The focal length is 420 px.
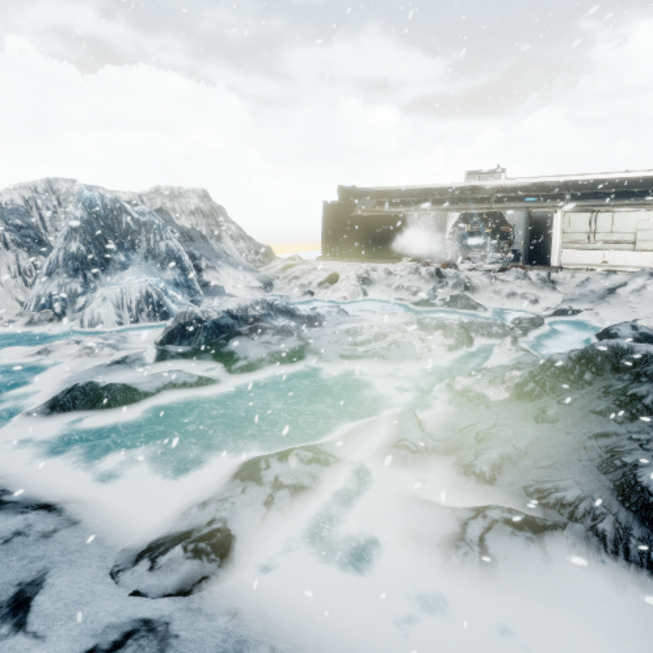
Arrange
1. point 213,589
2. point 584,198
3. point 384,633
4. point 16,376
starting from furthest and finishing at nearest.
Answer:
point 584,198
point 16,376
point 213,589
point 384,633

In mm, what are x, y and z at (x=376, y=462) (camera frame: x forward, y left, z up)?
(6610, -793, -2057)

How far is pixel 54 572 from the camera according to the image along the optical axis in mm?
4563

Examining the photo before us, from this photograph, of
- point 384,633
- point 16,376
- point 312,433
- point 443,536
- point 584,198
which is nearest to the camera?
point 384,633

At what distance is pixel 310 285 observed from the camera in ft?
68.1

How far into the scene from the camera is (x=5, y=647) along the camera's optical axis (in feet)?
12.3

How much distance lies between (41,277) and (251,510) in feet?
56.4

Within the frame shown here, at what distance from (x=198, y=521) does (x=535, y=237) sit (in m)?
20.3

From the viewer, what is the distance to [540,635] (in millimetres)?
4103

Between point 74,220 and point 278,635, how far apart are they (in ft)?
66.9

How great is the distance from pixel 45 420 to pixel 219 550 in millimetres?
5450

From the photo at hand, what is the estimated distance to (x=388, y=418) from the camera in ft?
25.8

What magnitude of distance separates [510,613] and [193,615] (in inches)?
120

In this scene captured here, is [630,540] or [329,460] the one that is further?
[329,460]

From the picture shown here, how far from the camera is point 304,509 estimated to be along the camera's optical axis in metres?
5.75

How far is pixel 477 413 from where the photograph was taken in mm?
7623

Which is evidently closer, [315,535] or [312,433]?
[315,535]

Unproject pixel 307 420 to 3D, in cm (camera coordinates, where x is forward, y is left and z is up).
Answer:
(857, 36, -183)

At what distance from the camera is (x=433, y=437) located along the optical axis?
705 cm

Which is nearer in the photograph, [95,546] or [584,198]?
[95,546]

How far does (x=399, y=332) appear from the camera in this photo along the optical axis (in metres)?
12.3

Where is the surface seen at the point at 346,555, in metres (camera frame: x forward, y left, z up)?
(5.19, -0.26, -2.68)

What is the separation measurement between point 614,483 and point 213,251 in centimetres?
2231
